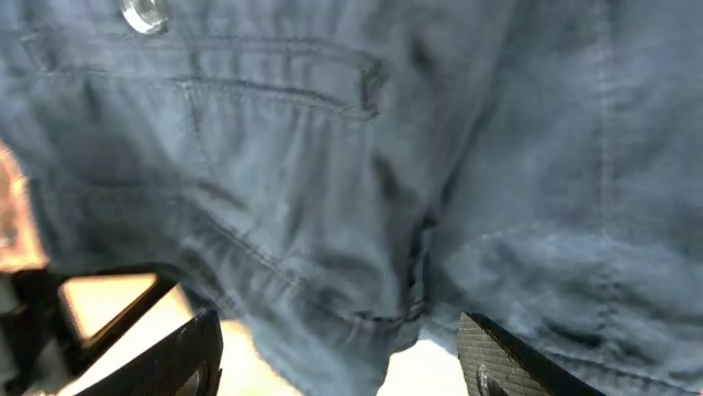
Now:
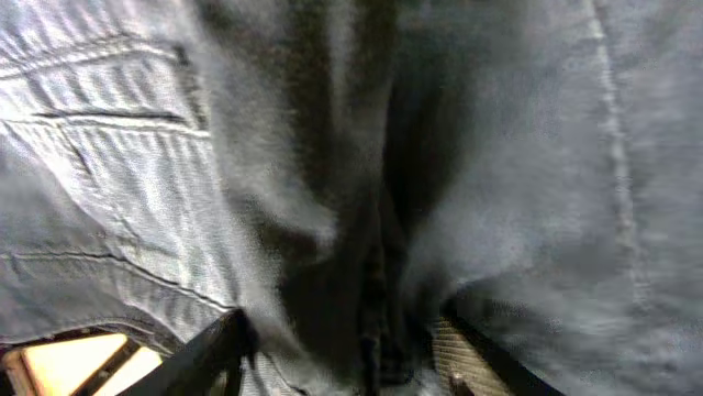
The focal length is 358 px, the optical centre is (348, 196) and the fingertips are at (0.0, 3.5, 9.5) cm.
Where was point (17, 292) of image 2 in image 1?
[80, 230]
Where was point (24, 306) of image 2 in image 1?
[85, 244]
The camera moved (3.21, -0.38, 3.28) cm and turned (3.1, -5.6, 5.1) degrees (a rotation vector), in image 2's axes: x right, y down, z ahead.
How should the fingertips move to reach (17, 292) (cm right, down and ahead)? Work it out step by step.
In image 1: (80, 230)
Lens distortion: small
Corrected for the turn = (80, 230) rotated by (-3.1, 5.6, -5.1) degrees = (134, 268)
Parallax in x = 134 − 17 = 117 px
Pixels from centre = 134 − 348 = -214 px
Depth = (focal length × move right − pixels from centre × move ahead) ÷ parallax = (358 × 3.21 − (-214) × 3.28) ÷ 117 = (1149.18 − (-701.92)) ÷ 117 = 1851.1 ÷ 117 = 15.8 cm
Right of the camera ≈ -14.8 cm
Down from the camera ≈ 4.3 cm
Offset = (right, down, depth) − fingertips = (-14.8, 4.3, 15.8) − (0.0, 3.5, 9.5) = (-14.8, 0.8, 6.3) cm
Is that point where the fingertips would close? no
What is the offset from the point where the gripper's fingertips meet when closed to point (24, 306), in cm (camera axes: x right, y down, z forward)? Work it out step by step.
In image 1: (85, 244)
Lens distortion: small
Corrected for the turn = (85, 244) rotated by (-3.1, 5.6, -5.1) degrees = (139, 281)
Parallax in x = 139 − 24 = 115 px
Pixels from centre = 139 − 348 = -209 px
Depth = (focal length × move right − pixels from centre × move ahead) ÷ parallax = (358 × 3.21 − (-209) × 3.28) ÷ 115 = (1149.18 − (-685.52)) ÷ 115 = 1834.7 ÷ 115 = 16.0 cm
Right of the camera ≈ -14.7 cm
Down from the camera ≈ 5.0 cm
Offset = (right, down, depth) − fingertips = (-14.7, 5.0, 16.0) − (0.0, 3.5, 9.5) = (-14.7, 1.5, 6.5) cm
Is that point where the fingertips would close? no
